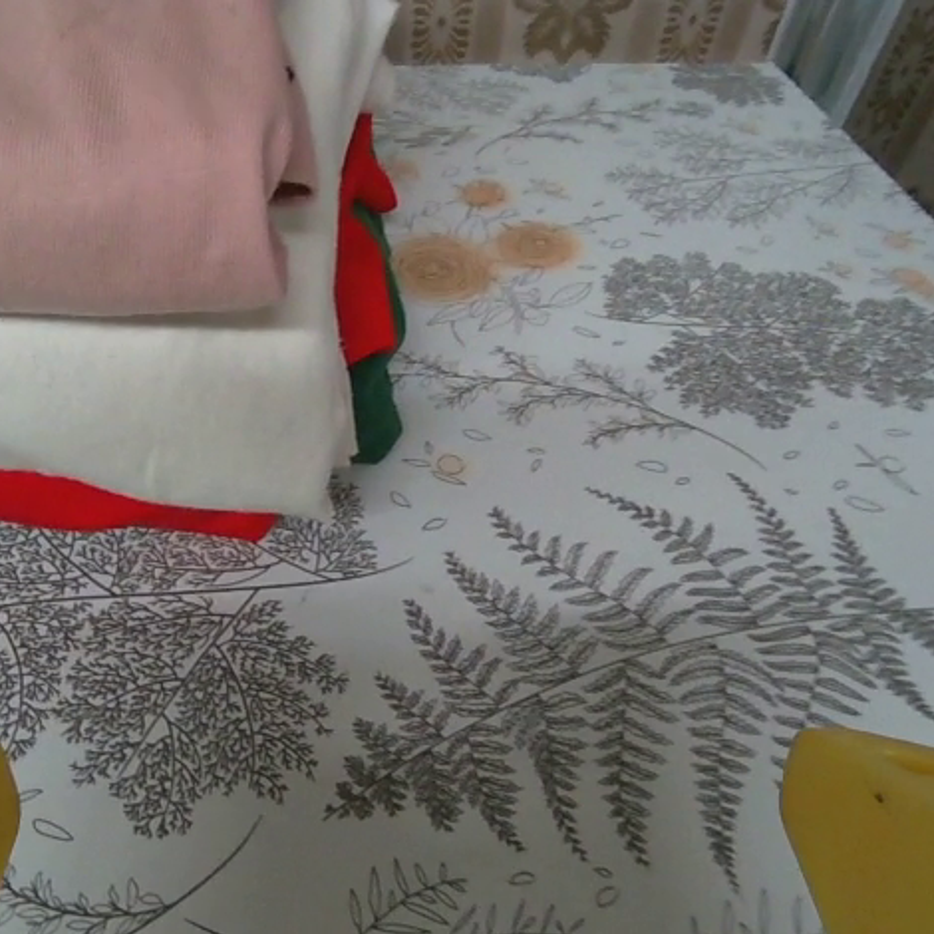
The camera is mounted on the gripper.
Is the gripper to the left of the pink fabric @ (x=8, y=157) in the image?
no
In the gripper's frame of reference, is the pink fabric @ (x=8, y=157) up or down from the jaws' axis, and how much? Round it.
up: 3 inches
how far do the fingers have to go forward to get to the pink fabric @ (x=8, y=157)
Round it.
approx. 2 inches
